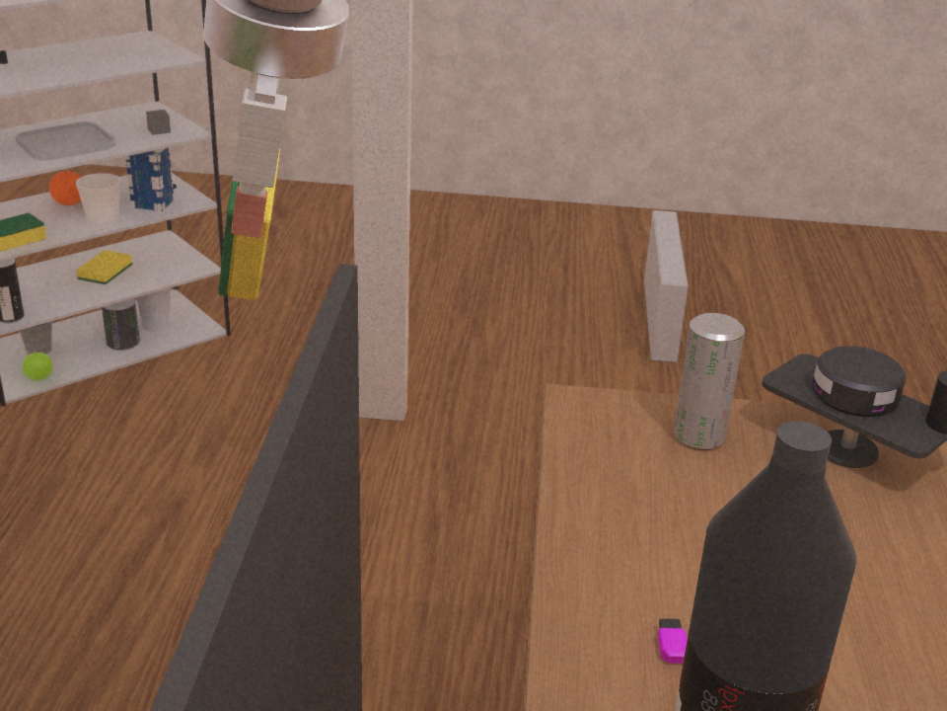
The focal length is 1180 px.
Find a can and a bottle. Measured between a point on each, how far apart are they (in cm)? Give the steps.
Can: pixel (708, 380), depth ≈ 115.5 cm
Bottle: pixel (770, 587), depth ≈ 67.0 cm
Gap in the image plane ≈ 12.3 cm
Depth gap = 115.5 - 67.0 = 48.5 cm
Straight-line distance = sqrt(gap in the image plane^2 + depth gap^2) = sqrt(12.3^2 + 48.5^2) = 50.0 cm
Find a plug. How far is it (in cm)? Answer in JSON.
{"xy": [672, 640], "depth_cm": 94.6}
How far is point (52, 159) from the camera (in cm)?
236.8
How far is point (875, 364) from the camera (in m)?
1.168
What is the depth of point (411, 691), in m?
1.835
